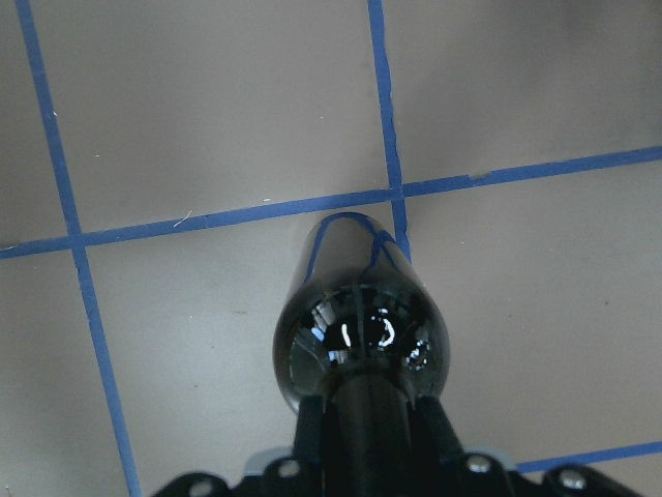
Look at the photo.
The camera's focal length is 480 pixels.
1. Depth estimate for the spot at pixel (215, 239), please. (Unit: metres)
0.357
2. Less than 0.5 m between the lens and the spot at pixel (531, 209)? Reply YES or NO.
YES
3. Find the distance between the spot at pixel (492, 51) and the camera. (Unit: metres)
0.339
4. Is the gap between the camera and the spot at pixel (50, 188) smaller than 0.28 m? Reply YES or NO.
NO
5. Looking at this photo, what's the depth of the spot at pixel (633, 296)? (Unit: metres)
0.370
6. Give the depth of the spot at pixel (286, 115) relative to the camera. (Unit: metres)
0.343
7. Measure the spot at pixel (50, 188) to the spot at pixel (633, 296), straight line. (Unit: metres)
0.448
